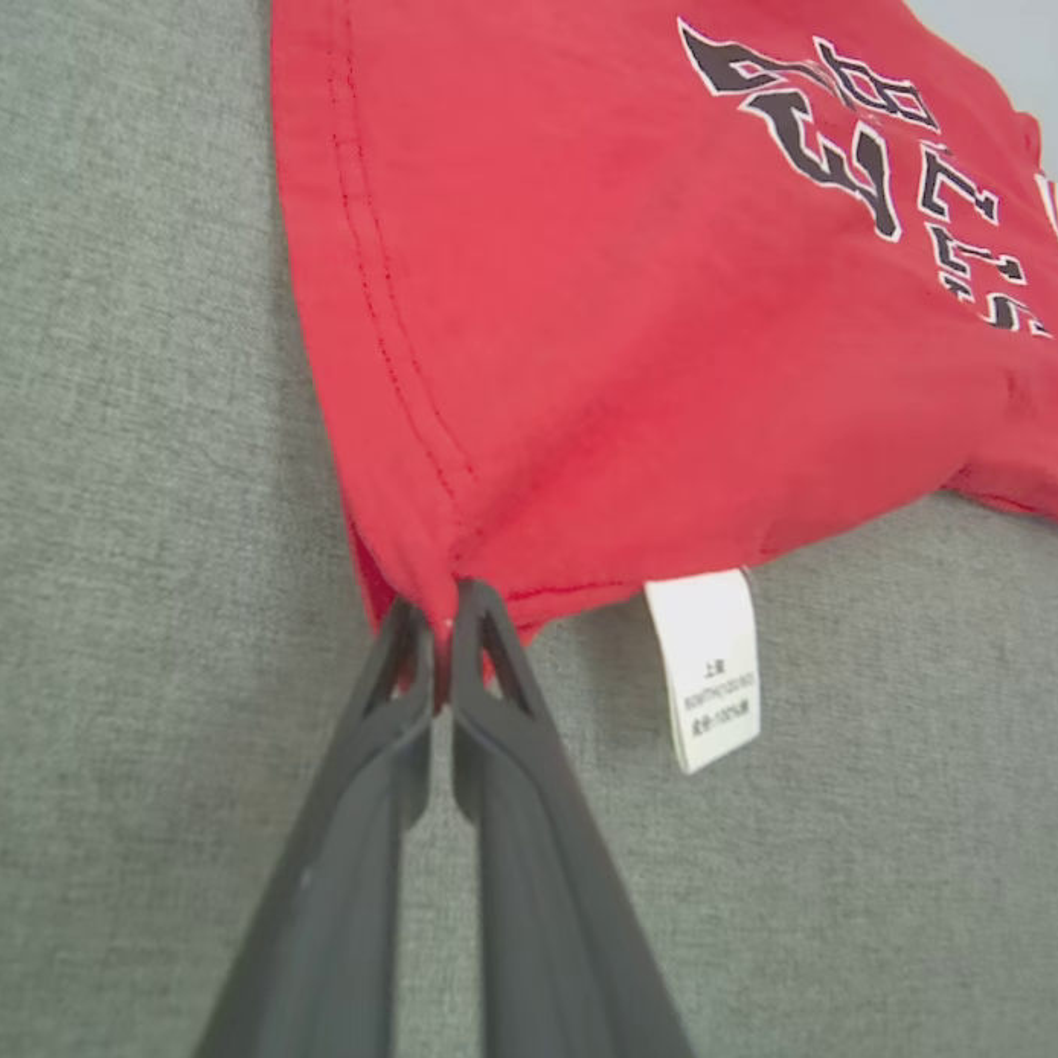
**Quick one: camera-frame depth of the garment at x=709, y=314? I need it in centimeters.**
approximately 16.3 centimeters

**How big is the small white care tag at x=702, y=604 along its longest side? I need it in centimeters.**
approximately 3.0 centimeters

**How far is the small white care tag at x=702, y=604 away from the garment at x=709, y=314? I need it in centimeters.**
approximately 7.1 centimeters

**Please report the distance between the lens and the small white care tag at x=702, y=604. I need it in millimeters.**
approximately 128 millimeters

